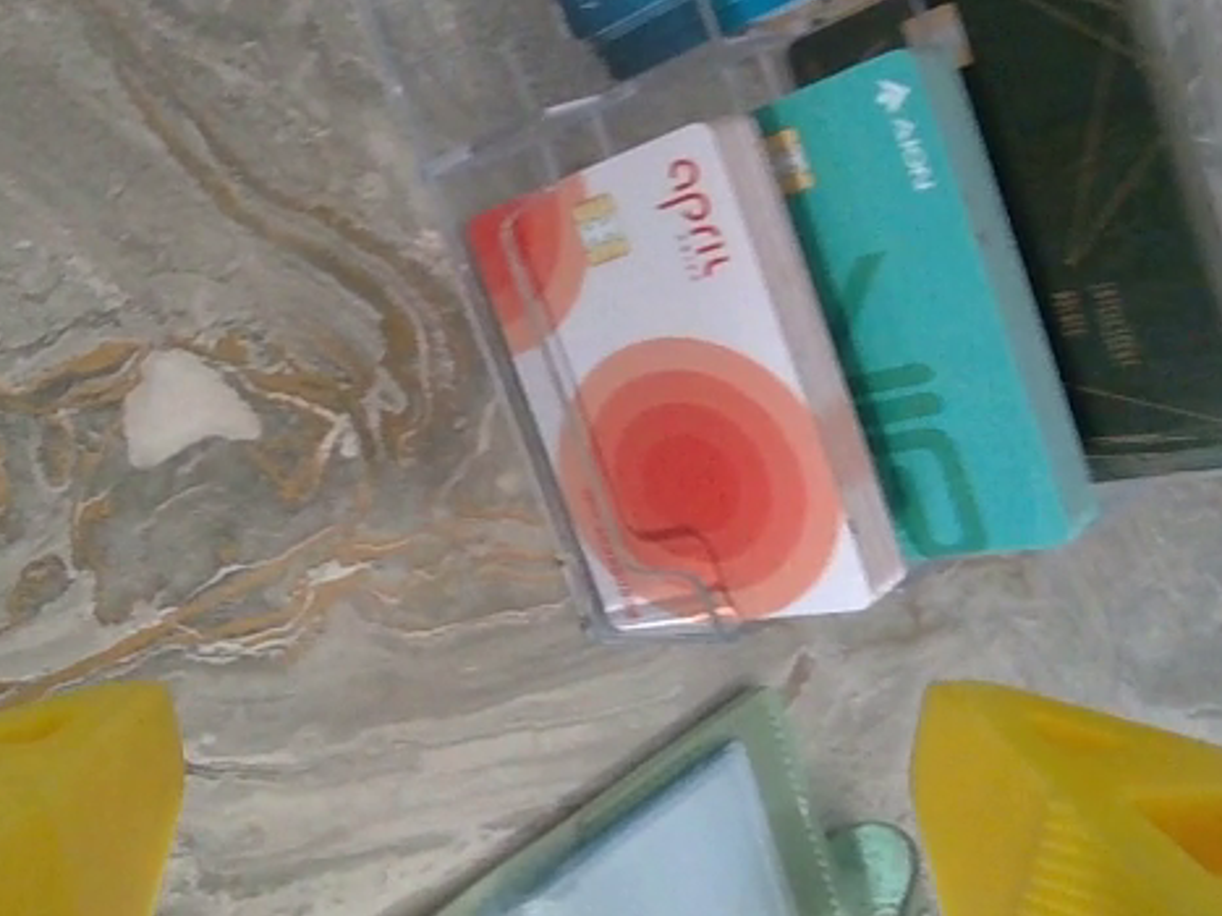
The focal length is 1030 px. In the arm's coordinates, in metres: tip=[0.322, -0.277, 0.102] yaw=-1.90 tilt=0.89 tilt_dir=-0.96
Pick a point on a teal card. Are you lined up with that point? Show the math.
Teal card: pixel (875, 147)
Spot straight below the gripper: (224, 677)
Error right in the picture: about 0.074 m
Error up in the picture: about 0.082 m
Picture right, in the arm's axes = (cos(yaw), sin(yaw)) = (cos(-1.90), sin(-1.90)) = (-0.323, -0.946)
Picture up, in the arm's axes = (-sin(yaw), cos(yaw)) = (0.946, -0.323)
Move = error right * picture right + error up * picture up = 0.074 * (-0.323, -0.946) + 0.082 * (0.946, -0.323) = (0.054, -0.096) m
New position = tip + move = (0.322, -0.277) + (0.054, -0.096) = (0.376, -0.373) m
Distance to move = sqrt(0.054^2 + (-0.096)^2) = 0.110 m
Lined up (within 0.02 m)? 0.110 >= 0.02, so no
